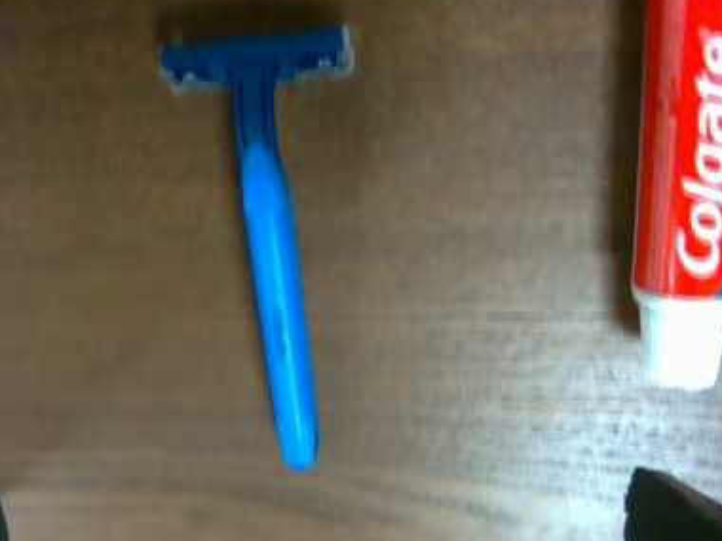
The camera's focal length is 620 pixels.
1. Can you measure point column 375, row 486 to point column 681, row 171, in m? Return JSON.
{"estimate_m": 0.116}
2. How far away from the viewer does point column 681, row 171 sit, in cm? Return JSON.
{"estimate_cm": 13.4}
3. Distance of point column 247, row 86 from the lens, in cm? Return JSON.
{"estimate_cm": 13.4}
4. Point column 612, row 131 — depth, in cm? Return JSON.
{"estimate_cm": 15.0}
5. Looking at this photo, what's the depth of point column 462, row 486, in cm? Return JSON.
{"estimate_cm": 18.3}
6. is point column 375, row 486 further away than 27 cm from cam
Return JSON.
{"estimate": false}
